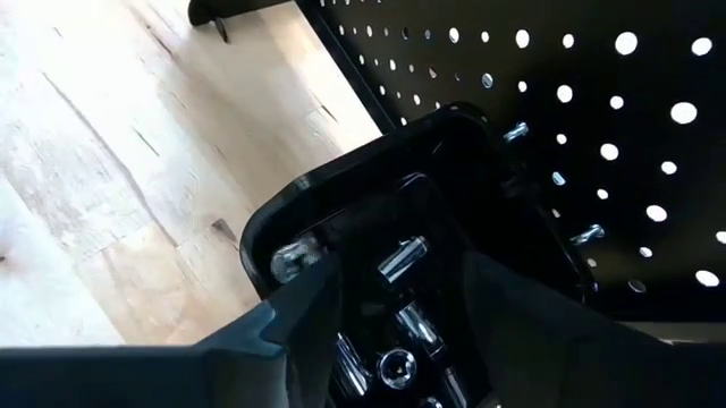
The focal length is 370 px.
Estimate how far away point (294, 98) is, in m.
0.257
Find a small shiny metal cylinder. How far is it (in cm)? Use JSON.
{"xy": [412, 251], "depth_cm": 17.1}
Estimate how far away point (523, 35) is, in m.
0.133
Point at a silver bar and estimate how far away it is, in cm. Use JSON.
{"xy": [354, 377], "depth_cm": 14.3}
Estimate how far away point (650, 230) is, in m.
0.128
